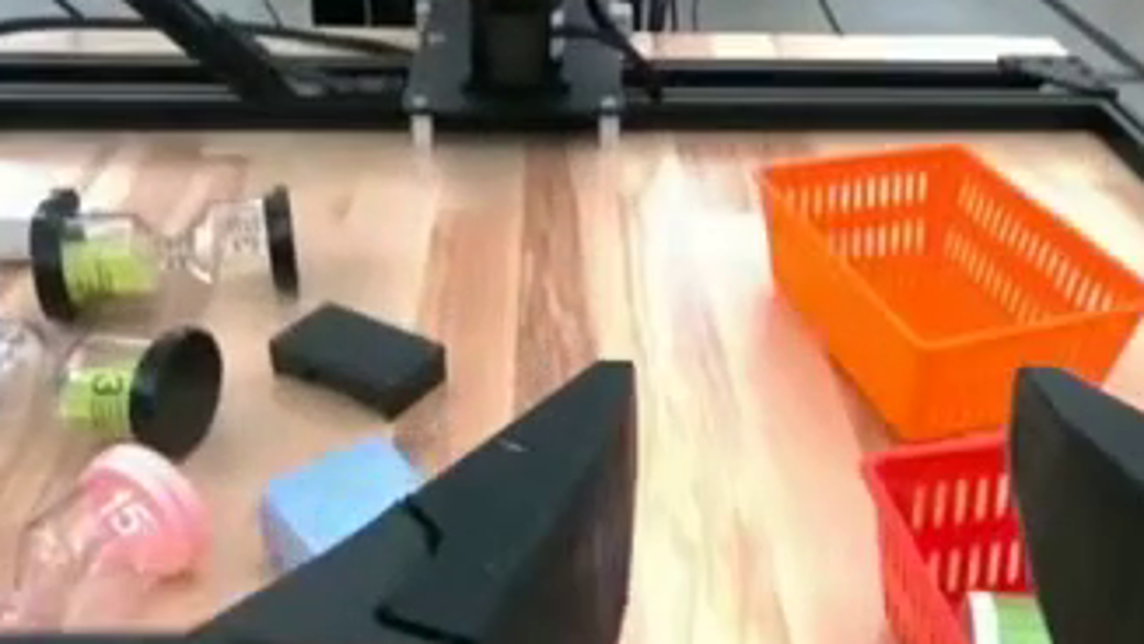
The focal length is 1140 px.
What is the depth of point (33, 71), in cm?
66.0
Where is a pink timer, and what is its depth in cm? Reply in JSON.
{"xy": [113, 540], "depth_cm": 33.4}
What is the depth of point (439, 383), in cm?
45.2
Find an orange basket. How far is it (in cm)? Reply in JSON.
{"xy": [953, 288], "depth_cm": 54.2}
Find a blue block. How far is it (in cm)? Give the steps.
Position in the image: (341, 491)
Endpoints: (263, 533), (403, 462)
Size in pixels = √((403 - 263)² + (533 - 462)²) = 157 px
True size ≈ 4.7 cm
Distance = focal length · true size / size in pixels = 1140 · 4.7 / 157 = 34.1 cm
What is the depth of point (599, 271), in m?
0.540
